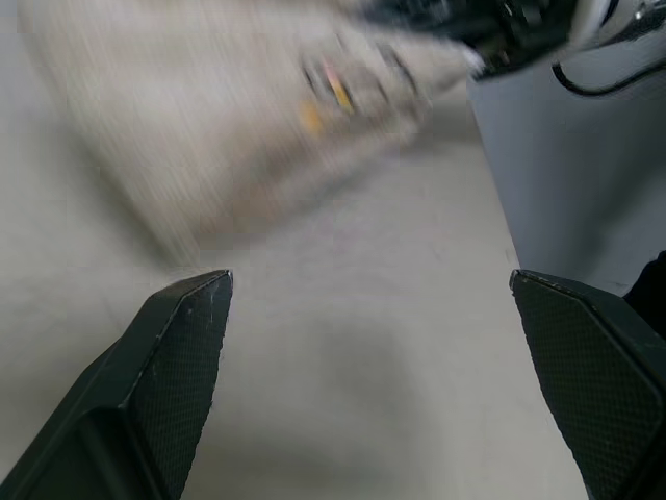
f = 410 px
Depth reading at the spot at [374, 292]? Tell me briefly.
The spot at [374, 292] sits 6.8 inches from the camera.
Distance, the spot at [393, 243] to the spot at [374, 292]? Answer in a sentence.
The actual distance between the spot at [393, 243] and the spot at [374, 292] is close to 1.4 inches.
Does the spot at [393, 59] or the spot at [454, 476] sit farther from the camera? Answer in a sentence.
Between the spot at [393, 59] and the spot at [454, 476], the one lying at greater depth is the spot at [393, 59].
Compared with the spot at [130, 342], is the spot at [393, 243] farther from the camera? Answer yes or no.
yes
